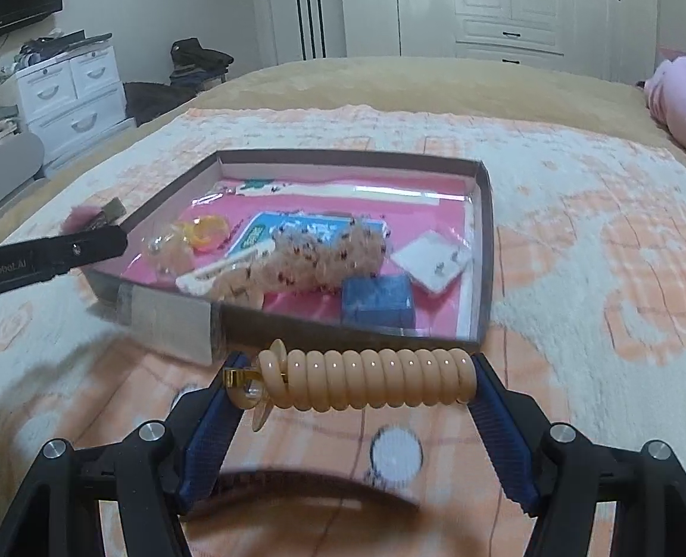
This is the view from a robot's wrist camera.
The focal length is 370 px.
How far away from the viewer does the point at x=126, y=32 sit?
It's about 1.523 metres away.
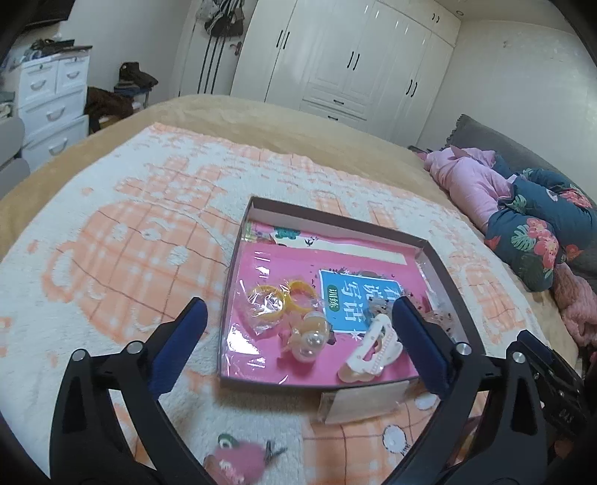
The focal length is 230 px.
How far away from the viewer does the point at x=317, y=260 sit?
It's about 0.292 metres away.
